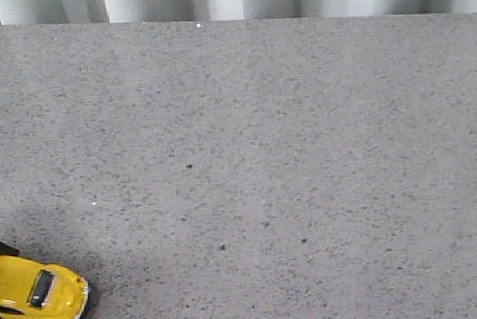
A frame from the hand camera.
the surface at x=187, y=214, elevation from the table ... 0.0 cm.
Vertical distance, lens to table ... 37.7 cm.
